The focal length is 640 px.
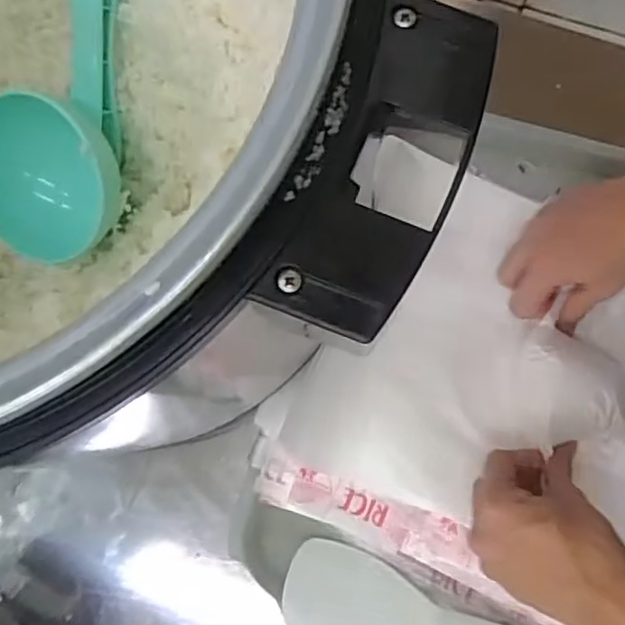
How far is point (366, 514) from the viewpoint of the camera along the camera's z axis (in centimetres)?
48.5

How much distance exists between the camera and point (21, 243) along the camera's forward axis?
0.396 m

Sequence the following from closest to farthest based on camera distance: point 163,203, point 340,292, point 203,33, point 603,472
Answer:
point 340,292
point 203,33
point 163,203
point 603,472

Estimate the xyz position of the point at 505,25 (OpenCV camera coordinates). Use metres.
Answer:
(0.167, -0.249, 0.542)

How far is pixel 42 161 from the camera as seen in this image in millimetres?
392

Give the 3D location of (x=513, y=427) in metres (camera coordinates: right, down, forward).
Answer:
(0.150, 0.085, 0.478)

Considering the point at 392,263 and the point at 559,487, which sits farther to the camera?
the point at 559,487

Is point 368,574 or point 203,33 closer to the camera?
point 203,33

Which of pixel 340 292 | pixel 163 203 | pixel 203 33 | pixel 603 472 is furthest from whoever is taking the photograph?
pixel 603 472

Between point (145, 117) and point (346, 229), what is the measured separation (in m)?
0.233

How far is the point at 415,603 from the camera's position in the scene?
0.466 m

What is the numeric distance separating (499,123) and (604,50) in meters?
0.124

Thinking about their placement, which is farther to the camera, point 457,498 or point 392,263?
point 457,498

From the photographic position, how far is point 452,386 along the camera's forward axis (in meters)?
0.505

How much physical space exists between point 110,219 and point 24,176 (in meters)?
0.059

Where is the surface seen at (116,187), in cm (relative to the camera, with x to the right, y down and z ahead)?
(-11.5, -7.4, 38.1)

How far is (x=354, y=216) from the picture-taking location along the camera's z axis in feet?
0.686

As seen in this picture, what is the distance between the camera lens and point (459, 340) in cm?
51.1

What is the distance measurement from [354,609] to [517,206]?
1.069ft

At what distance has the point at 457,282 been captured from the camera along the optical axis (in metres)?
0.518

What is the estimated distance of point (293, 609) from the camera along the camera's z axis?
18.03 inches

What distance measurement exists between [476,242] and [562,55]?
18.6 cm

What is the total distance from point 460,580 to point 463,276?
0.229 meters
